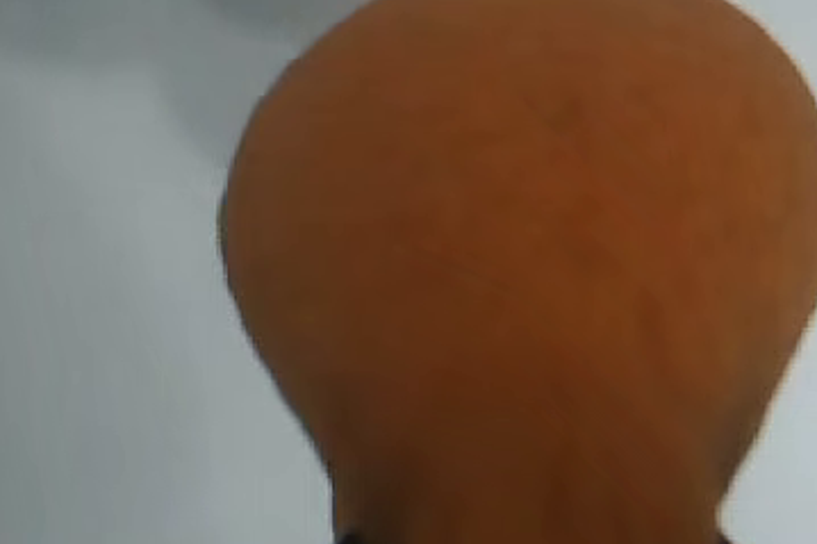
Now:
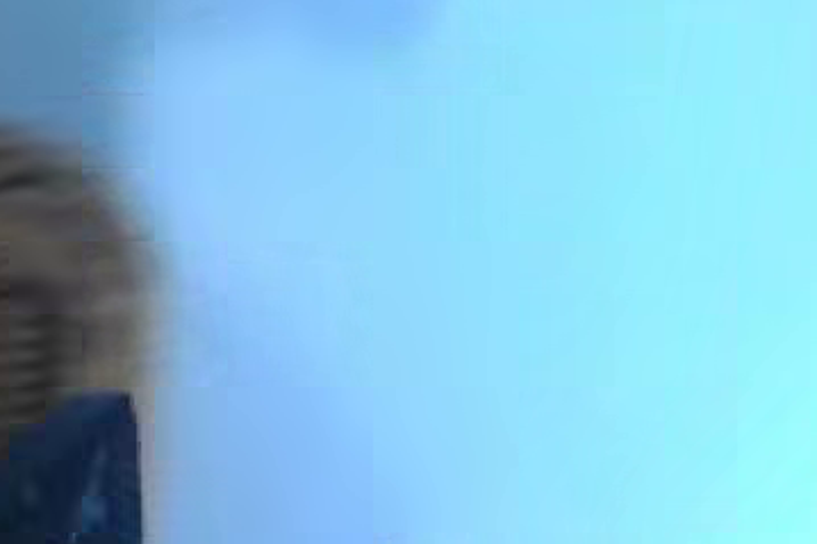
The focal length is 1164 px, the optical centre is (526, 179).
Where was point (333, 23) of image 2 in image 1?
out of view
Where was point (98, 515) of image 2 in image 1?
on the gripper
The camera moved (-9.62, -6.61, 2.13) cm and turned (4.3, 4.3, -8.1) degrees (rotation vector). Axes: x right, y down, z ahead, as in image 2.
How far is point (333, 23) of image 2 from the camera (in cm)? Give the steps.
In image 1: out of view, so can't triangulate
Depth by eye: about 29.3 cm
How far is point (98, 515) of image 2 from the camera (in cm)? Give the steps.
In image 1: it moves with the camera, so can't triangulate
Depth by eye: about 10.8 cm
